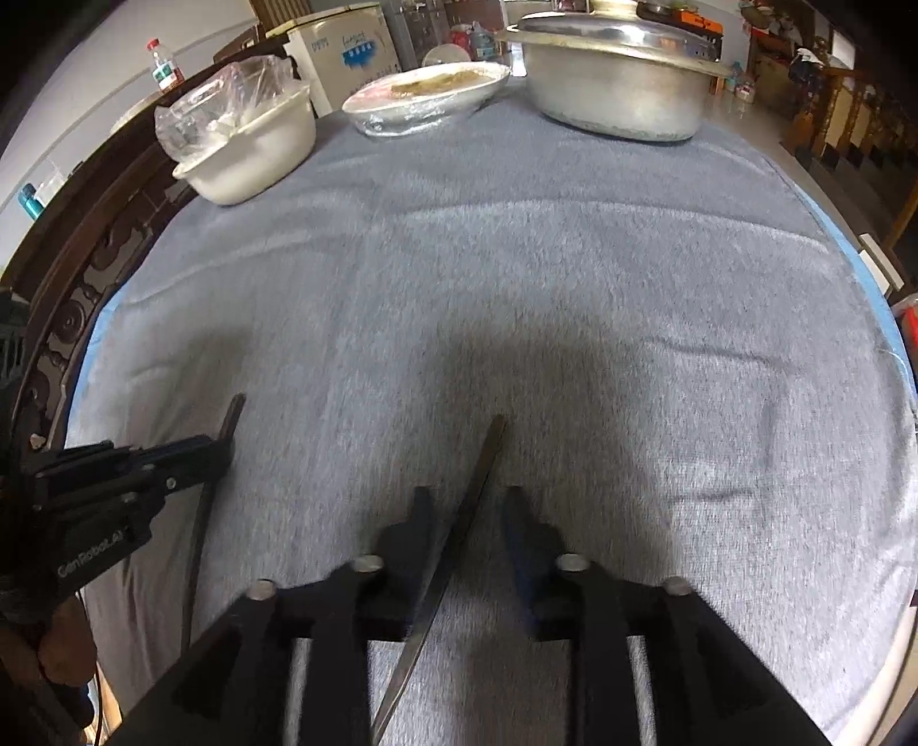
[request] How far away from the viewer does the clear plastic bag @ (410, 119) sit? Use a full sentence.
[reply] From the viewpoint of this photo, the clear plastic bag @ (410, 119) is 9.9 inches away.
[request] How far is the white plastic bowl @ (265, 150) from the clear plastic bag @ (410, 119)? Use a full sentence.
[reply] A string stretched from the white plastic bowl @ (265, 150) to the clear plastic bag @ (410, 119) would measure 5.7 inches.
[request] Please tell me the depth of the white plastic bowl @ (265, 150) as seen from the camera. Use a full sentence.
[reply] The distance between the lens and the white plastic bowl @ (265, 150) is 9.2 inches.
